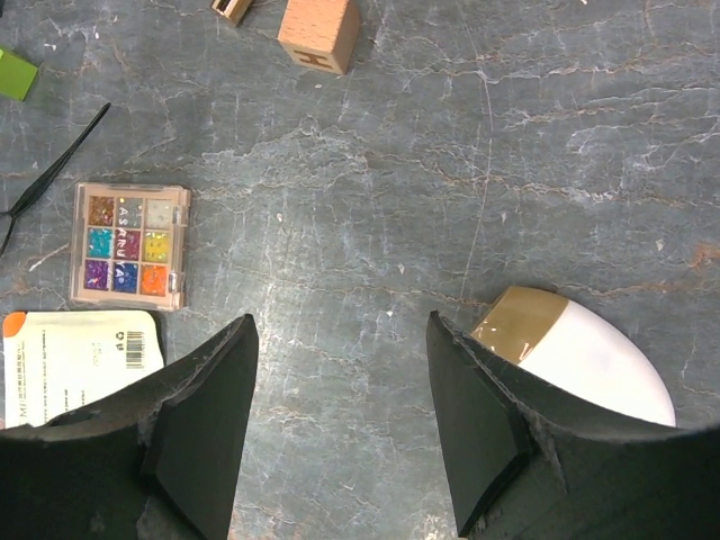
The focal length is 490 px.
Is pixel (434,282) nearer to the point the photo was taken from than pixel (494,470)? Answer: no
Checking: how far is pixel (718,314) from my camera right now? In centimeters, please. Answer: 22.8
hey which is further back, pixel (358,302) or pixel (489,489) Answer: pixel (358,302)
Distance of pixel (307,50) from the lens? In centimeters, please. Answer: 23.8
